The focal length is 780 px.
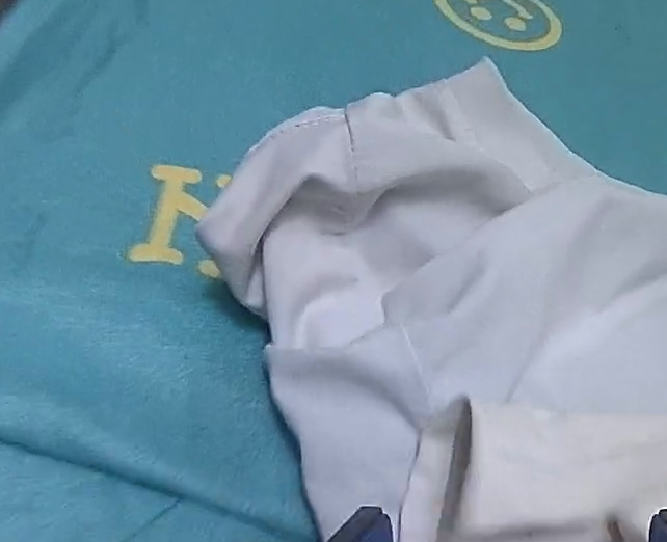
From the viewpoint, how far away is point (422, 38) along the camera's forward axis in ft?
1.193

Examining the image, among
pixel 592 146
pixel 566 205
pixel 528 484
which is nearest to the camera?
pixel 528 484

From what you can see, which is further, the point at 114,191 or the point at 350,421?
the point at 114,191

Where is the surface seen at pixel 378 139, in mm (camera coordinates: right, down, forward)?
(12, -36, 210)

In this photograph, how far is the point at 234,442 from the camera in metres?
0.219

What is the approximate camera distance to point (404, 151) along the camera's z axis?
0.694 ft

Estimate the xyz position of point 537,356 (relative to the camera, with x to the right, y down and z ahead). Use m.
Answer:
(0.057, 0.024, 0.213)

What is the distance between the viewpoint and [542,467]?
0.166 meters

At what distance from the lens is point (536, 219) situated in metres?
0.220

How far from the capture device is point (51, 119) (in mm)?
295

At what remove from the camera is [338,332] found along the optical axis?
0.209m

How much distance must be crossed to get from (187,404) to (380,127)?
96 millimetres

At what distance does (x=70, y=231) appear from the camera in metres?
0.260

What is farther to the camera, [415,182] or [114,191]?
[114,191]

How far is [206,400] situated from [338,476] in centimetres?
5.2

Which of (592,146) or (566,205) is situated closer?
(566,205)

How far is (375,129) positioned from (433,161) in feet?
0.061

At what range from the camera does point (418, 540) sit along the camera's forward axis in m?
0.168

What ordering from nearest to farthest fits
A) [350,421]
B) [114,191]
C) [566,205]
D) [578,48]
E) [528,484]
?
1. [528,484]
2. [350,421]
3. [566,205]
4. [114,191]
5. [578,48]

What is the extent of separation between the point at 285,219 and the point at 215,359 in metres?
0.051

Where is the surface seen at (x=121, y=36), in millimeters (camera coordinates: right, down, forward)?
(-98, -103, 327)

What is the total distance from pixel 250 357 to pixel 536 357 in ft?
0.285

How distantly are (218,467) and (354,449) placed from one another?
0.043 metres
